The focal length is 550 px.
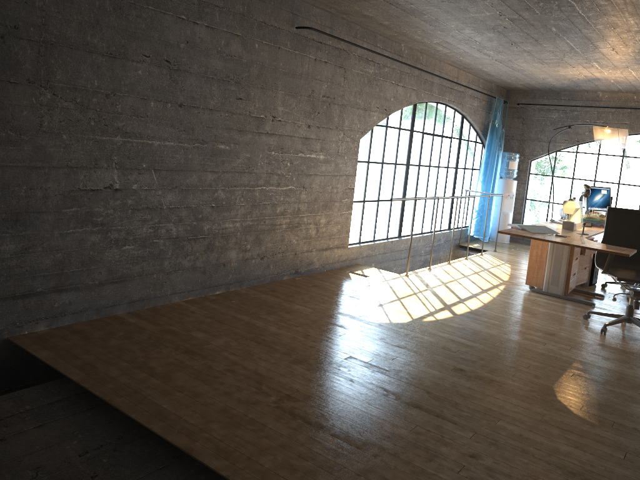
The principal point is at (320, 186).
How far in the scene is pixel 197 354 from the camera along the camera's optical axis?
10.5ft

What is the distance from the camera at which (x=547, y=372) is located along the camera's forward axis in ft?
11.5

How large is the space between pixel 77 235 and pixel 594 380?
3360mm

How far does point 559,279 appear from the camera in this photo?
556cm

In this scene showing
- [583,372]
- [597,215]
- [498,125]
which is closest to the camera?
[583,372]

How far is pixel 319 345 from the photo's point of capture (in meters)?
3.57

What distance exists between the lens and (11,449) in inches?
89.1

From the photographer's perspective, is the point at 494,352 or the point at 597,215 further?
the point at 597,215

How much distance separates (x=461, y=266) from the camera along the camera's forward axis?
6.65m

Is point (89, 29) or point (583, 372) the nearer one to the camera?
point (89, 29)

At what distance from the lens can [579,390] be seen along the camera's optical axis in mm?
3282

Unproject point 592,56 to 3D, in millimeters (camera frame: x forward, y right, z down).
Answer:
(5875, 2898, -1383)

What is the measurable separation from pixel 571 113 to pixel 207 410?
25.8 ft

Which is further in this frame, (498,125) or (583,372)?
(498,125)

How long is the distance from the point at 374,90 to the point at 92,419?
14.2 feet

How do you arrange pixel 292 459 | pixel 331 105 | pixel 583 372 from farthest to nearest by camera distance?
pixel 331 105 > pixel 583 372 > pixel 292 459

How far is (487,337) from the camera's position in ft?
13.4

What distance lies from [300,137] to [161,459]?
3.23m

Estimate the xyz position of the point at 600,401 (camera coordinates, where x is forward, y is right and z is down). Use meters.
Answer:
(3.15, 1.60, 1.23)

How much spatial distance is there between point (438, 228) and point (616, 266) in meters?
22.3

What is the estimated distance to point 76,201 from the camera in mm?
3409

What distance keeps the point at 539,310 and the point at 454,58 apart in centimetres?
331

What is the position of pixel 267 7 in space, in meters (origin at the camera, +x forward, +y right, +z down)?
(4.51, -0.43, -1.46)
